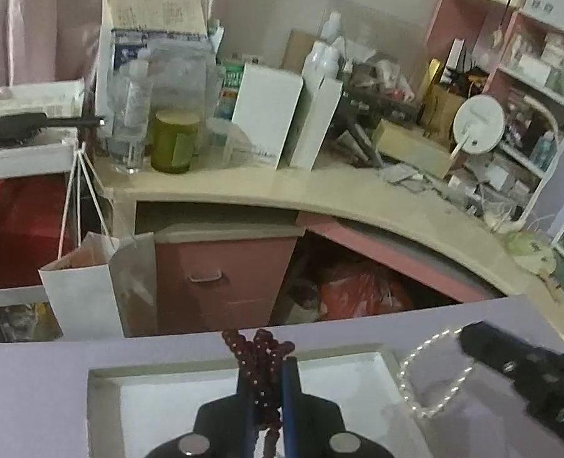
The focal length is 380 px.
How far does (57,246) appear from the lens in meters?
0.527

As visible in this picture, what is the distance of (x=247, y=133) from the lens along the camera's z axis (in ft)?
2.295

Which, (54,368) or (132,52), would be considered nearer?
(54,368)

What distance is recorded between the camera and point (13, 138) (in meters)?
0.456

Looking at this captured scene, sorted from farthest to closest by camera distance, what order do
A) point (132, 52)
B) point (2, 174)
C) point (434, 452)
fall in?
point (132, 52)
point (2, 174)
point (434, 452)

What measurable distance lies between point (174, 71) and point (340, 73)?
457 mm

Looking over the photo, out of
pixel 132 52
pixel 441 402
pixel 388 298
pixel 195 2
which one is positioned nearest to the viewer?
pixel 441 402

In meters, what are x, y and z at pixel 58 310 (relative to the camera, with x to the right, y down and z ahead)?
(-0.354, 0.121, 0.524)

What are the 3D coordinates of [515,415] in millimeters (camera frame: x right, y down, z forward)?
(300, 224, 375)

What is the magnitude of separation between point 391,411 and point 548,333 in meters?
0.421

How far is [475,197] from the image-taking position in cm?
91.8

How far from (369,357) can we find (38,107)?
2.132 ft

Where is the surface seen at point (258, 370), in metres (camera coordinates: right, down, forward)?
(-0.008, 0.049, 0.126)

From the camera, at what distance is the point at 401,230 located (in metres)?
0.717

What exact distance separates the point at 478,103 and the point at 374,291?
0.606 metres

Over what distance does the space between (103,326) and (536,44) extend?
1.232 metres

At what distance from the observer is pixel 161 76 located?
571 mm

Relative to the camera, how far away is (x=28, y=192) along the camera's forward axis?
57.1cm

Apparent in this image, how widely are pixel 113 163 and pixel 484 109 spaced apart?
0.893 metres

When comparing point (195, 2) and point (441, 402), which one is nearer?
point (441, 402)

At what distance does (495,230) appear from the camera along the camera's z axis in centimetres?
84.1

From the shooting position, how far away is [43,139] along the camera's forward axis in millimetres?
483
